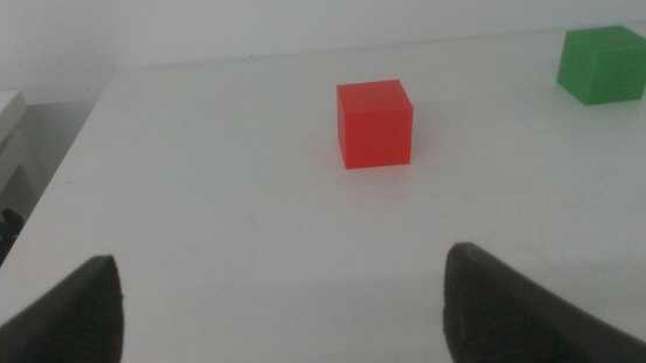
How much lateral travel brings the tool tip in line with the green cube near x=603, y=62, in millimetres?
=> Just about 273 millimetres right.
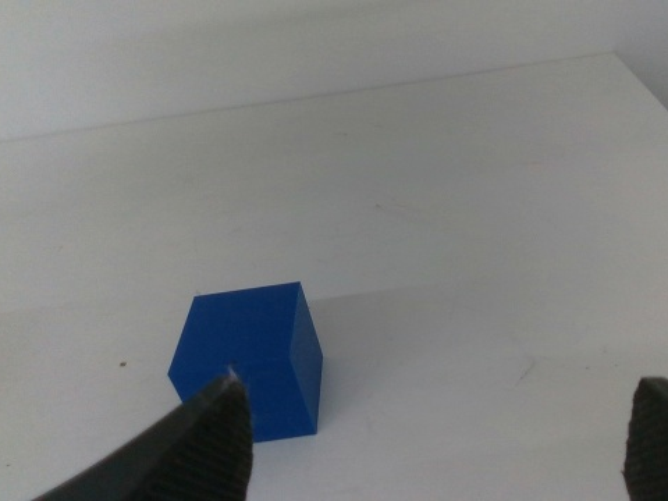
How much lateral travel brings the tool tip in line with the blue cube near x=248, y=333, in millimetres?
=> Just about 72 millimetres left.
